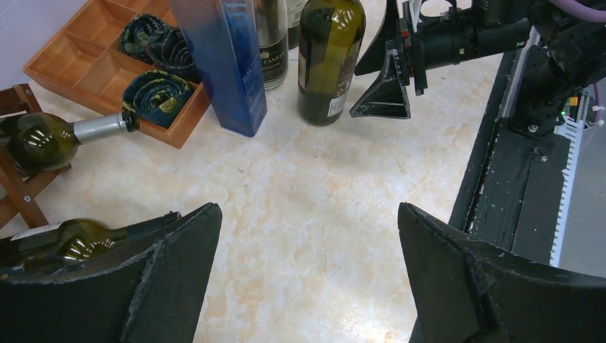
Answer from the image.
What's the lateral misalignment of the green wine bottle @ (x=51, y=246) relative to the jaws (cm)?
26.5 centimetres to the left

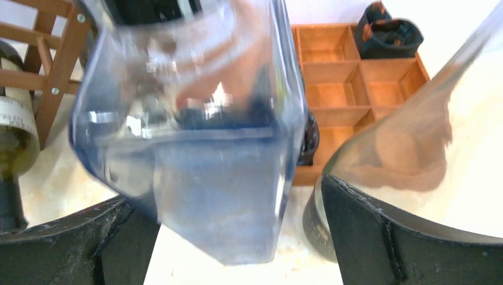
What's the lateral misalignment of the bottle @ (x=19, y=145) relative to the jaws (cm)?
25.1 centimetres to the left

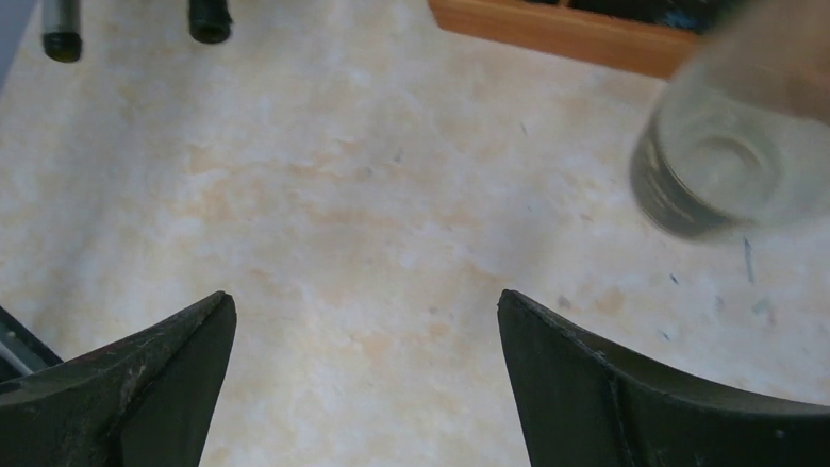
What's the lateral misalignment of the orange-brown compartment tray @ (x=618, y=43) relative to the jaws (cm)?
14.5 centimetres to the right

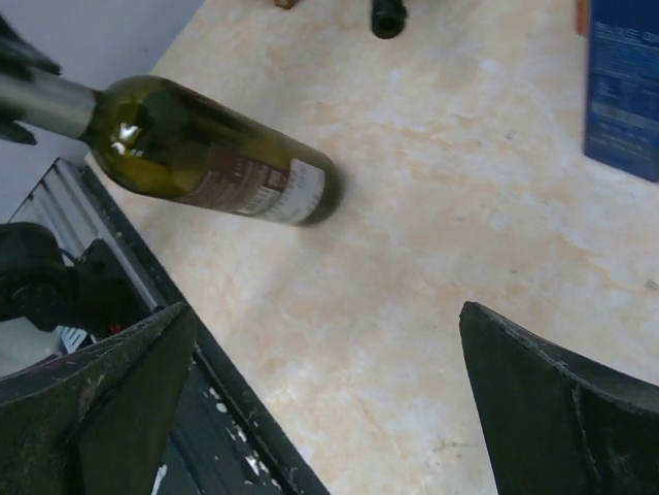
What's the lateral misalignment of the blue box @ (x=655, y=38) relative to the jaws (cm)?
14.9 centimetres to the right

